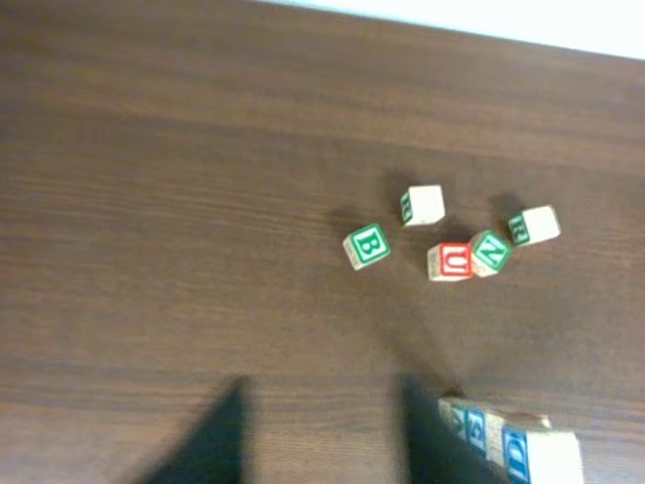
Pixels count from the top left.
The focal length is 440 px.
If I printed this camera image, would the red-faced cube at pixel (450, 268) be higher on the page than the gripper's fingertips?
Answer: yes
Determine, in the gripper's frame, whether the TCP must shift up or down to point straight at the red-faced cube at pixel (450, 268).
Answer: down
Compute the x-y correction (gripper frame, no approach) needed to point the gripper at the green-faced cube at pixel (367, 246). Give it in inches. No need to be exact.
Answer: right by 1 in, down by 4 in
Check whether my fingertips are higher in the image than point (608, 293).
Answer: no
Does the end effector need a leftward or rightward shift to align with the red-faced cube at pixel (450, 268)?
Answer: right
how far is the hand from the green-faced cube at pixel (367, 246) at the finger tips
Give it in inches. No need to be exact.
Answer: approximately 12 in
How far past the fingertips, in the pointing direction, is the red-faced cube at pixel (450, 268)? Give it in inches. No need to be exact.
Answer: approximately 11 in
